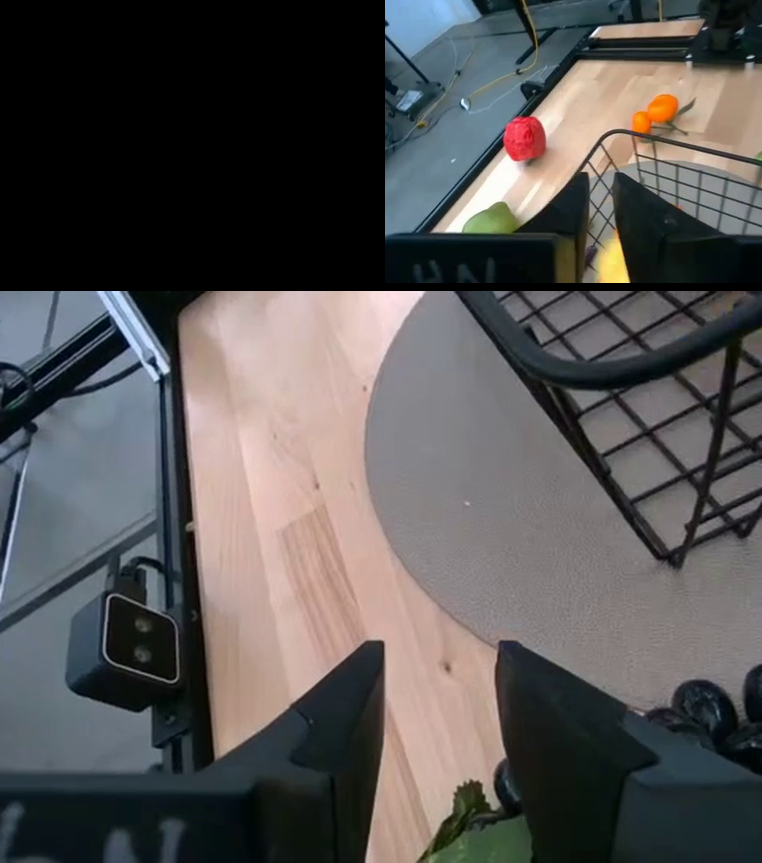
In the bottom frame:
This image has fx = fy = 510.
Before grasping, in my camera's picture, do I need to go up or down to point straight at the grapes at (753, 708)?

Down in the wrist-cam view.

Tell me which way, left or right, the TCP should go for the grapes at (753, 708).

Pretty sure it's right.

